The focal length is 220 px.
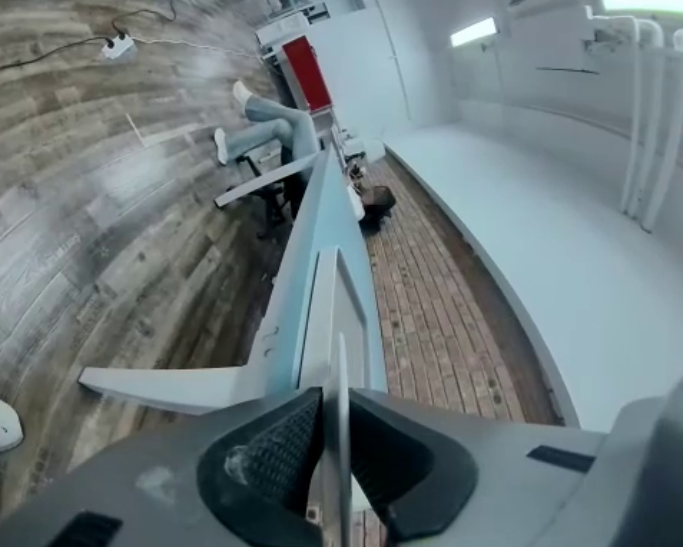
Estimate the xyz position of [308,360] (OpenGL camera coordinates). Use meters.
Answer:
(-0.030, -0.080, -0.188)

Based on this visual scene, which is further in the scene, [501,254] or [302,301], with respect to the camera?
[501,254]

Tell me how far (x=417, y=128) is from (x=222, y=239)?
13.996 ft

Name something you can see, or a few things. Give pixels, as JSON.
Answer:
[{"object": "plate", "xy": [338, 384]}]

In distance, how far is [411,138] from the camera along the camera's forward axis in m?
3.36

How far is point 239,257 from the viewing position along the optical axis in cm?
128.0

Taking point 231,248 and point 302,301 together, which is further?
point 231,248

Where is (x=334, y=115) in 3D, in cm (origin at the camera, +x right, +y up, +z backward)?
(-8.9, 269.8, -325.2)

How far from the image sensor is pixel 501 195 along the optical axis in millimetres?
1461

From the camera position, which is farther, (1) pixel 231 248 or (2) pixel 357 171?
(2) pixel 357 171

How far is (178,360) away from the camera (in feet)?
2.30

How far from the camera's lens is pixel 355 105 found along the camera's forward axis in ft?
11.21

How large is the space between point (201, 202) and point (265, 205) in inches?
29.34

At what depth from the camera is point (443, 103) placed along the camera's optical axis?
132.93 inches

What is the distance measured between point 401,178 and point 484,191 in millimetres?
1151

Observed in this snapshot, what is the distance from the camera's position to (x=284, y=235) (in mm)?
1968

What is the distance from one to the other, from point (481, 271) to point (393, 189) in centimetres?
149.0

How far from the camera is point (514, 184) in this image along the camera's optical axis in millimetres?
1527
